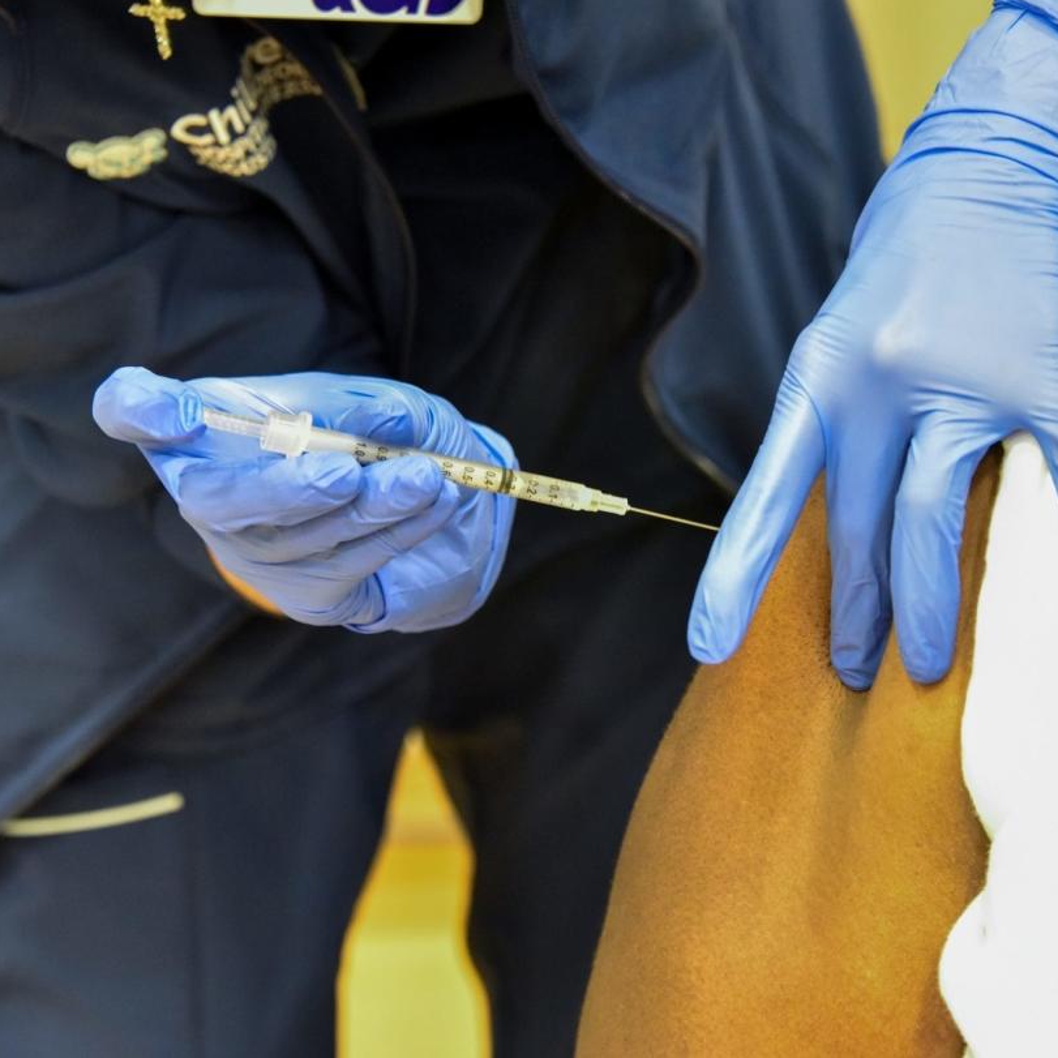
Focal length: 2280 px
- Tell me the actual length of the syringe seen at column 459, row 471. (Unit: centimetres)
- 16.3 centimetres
